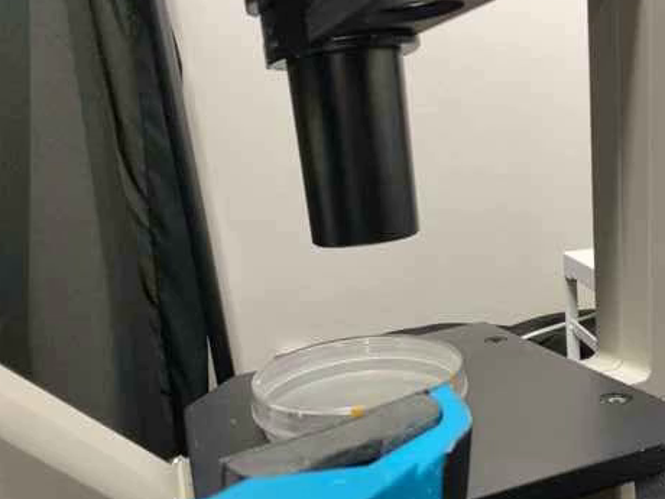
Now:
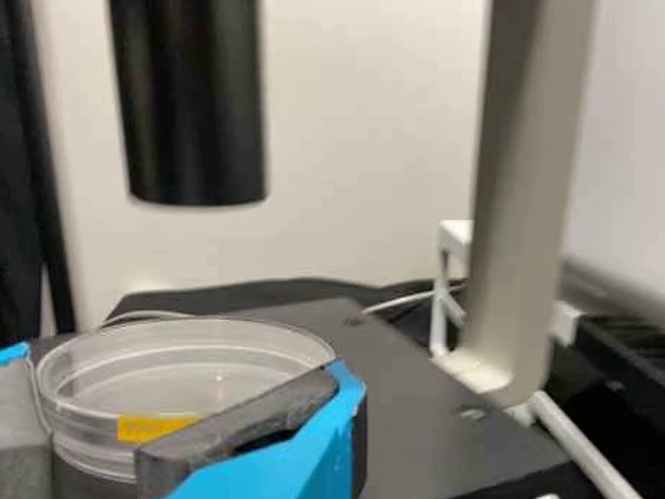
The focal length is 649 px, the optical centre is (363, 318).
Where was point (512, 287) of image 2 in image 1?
[640, 286]
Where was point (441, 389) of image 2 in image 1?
[584, 382]
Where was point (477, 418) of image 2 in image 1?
[622, 403]
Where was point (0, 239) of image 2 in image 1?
[172, 318]
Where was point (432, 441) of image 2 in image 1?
[579, 422]
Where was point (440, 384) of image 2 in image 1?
[582, 377]
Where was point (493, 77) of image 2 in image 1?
[599, 105]
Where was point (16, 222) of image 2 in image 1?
[184, 302]
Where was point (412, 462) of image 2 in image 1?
[562, 438]
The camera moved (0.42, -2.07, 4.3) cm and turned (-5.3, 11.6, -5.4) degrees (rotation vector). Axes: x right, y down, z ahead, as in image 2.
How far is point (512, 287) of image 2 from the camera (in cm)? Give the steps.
Same point in image 1: (640, 286)
Lens distortion: small
Without the rotation = (640, 286) rotated by (5.3, -11.6, 5.4) degrees = (501, 248)
Disparity in y = 248 - 287 = -39 px
Pixels from centre = 248 - 318 = -70 px
Depth = (focal length * move down - pixels from centre * move ahead) / disparity = (649 * (-2.07) - (-70) * 4.3) / (-39) = (-1343.43 - (-301)) / (-39) = -1042.43 / (-39) = 26.7 cm
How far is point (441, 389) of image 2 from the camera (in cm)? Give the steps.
Same point in image 1: (584, 382)
Lens distortion: small
Without the rotation = (584, 382) rotated by (5.3, -11.6, 5.4) degrees = (441, 334)
Disparity in y = 334 - 389 = -55 px
Pixels from centre = 334 - 318 = 16 px
Depth = (focal length * move down - pixels from centre * move ahead) / disparity = (649 * (-2.07) - 16 * 4.3) / (-55) = (-1343.43 - 68.8) / (-55) = -1412.23 / (-55) = 25.7 cm
